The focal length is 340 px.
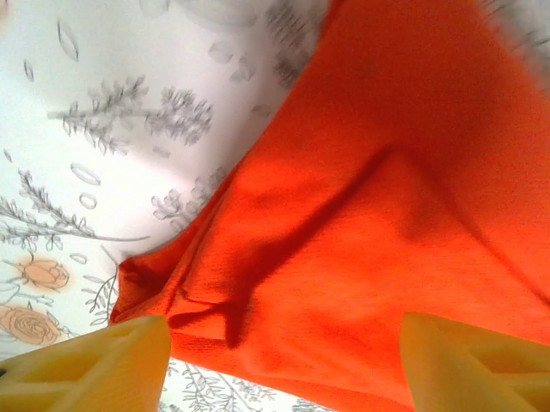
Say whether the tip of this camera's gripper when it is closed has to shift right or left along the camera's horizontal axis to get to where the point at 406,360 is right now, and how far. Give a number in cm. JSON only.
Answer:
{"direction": "right", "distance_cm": 3.3}

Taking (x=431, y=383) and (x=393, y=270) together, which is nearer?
(x=431, y=383)

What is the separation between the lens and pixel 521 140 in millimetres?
100

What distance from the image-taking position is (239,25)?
98 millimetres

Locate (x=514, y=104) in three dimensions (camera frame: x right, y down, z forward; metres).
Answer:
(0.069, -0.030, 0.097)

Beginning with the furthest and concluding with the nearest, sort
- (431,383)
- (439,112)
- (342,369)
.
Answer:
(342,369), (439,112), (431,383)

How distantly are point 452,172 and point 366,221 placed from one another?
0.100 feet

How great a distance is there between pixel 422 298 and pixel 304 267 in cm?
4.7

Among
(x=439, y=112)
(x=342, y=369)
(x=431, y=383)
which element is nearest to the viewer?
(x=431, y=383)

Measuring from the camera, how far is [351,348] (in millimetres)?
129

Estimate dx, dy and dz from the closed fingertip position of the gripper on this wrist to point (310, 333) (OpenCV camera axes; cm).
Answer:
(1.0, 1.3, 3.0)

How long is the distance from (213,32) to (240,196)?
0.165ft

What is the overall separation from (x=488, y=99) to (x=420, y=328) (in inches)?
2.68

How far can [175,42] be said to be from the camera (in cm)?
10.1

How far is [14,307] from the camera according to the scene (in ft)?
0.521

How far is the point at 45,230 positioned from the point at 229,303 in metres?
0.084

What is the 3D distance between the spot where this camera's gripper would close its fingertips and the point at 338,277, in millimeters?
29

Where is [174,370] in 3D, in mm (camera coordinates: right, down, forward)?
(-55, 87, 177)

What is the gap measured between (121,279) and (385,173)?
11.4 cm

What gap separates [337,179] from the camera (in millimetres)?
103

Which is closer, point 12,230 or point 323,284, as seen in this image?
point 323,284

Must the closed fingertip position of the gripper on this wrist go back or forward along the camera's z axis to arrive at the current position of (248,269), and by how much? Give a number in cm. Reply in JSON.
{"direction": "forward", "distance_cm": 2.1}

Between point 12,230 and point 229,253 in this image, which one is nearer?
point 229,253

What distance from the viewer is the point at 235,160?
119 millimetres

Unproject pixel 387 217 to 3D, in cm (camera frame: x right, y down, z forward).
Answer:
(3.4, 0.3, 10.5)

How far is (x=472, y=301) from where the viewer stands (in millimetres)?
122

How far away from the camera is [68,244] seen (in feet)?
0.457
